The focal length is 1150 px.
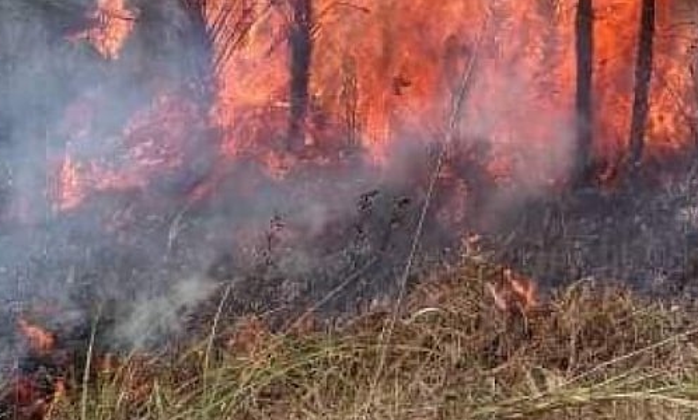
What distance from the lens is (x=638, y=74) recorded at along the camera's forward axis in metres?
9.23

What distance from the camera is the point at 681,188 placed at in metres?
8.73

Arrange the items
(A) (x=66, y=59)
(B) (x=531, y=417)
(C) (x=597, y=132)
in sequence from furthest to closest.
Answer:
(A) (x=66, y=59) > (C) (x=597, y=132) > (B) (x=531, y=417)

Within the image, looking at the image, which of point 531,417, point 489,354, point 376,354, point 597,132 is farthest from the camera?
point 597,132

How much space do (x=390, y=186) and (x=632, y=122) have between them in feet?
6.79

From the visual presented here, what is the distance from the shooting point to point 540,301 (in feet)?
22.1

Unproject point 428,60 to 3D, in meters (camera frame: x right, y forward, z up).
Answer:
(0.72, 10.40, 1.35)

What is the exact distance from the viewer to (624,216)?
875cm

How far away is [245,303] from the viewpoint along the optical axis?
8.36 metres

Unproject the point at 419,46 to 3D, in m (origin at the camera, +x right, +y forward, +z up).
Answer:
(0.65, 10.45, 1.49)

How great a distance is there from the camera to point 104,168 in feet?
36.0

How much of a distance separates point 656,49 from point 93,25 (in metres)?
5.53

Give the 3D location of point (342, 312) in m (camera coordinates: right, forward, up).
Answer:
(-0.04, 7.96, -0.71)

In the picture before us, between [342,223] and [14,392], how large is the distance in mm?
3389

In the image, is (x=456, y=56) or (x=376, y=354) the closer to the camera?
(x=376, y=354)

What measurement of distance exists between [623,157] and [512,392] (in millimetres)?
6251

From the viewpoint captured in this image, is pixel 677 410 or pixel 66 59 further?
pixel 66 59

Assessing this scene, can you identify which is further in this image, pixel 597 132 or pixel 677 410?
pixel 597 132

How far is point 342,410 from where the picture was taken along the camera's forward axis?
3.07 m

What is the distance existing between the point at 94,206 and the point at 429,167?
10.2 feet

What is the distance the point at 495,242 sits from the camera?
8.77 meters

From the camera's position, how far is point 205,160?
415 inches

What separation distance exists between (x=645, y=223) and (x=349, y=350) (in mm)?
5520
